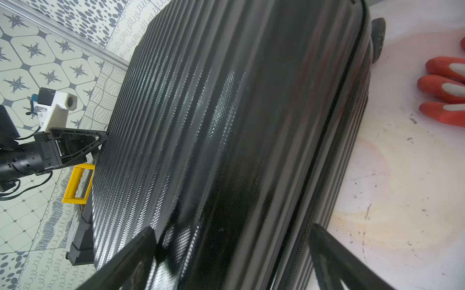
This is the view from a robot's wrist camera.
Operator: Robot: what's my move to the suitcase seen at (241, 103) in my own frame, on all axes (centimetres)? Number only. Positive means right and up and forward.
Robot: [+0.5, +6.8, +1.7]
